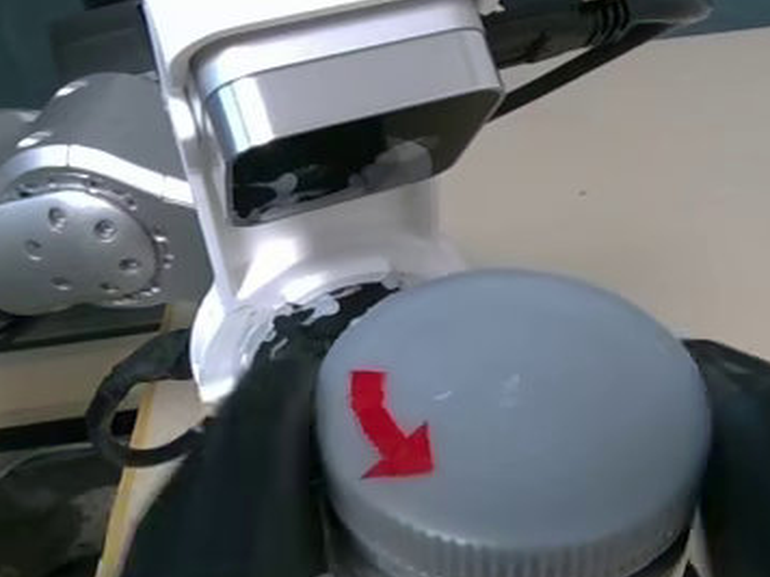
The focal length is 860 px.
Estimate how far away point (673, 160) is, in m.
0.493
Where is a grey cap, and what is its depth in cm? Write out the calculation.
Pixel: (513, 418)
Edge pixels: (319, 435), (708, 435)
Size in the image = 708 - 319 = 389 px
Physical size: about 4.6 cm
Distance = focal length * physical size / size in the image = 860 * 4.6 / 389 = 10.2 cm
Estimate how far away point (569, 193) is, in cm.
47.3
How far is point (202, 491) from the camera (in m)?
0.087
